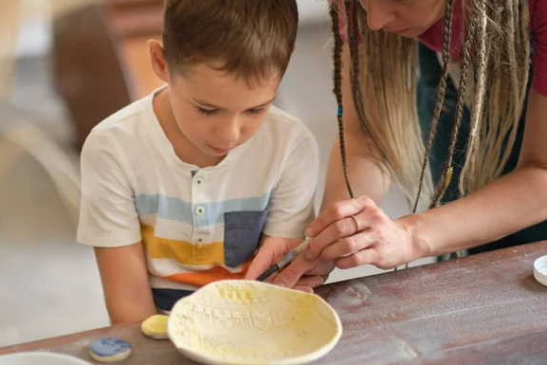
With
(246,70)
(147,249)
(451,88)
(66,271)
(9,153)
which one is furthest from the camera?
(9,153)

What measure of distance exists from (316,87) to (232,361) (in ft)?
9.75

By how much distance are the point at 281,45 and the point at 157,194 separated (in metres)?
0.33

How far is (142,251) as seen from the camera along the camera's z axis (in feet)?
4.21

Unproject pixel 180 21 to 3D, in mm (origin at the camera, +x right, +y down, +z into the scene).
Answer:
(-140, -242, 1105)

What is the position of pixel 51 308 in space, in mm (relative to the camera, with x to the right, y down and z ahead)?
(-673, 382, 2229)

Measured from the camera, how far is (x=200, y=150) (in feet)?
4.13

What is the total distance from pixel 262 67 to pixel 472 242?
1.55 ft

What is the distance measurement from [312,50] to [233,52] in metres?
3.10

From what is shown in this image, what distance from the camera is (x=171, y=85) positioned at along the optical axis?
1179 mm

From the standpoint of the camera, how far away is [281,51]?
3.69ft

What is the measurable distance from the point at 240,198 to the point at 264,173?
0.20ft

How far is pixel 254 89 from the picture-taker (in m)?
1.11

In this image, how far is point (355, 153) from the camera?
151cm

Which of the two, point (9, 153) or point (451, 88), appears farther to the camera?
point (9, 153)

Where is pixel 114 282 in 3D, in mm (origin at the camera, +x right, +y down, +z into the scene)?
(-270, 171, 1247)

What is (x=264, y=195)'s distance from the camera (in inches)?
50.8

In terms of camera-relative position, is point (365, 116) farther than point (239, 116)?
Yes

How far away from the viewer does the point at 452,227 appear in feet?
3.99

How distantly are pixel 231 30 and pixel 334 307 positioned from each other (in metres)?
0.43

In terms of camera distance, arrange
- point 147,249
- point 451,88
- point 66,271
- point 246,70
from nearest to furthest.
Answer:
point 246,70 < point 147,249 < point 451,88 < point 66,271

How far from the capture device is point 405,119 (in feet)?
4.84

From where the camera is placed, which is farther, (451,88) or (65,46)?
(65,46)
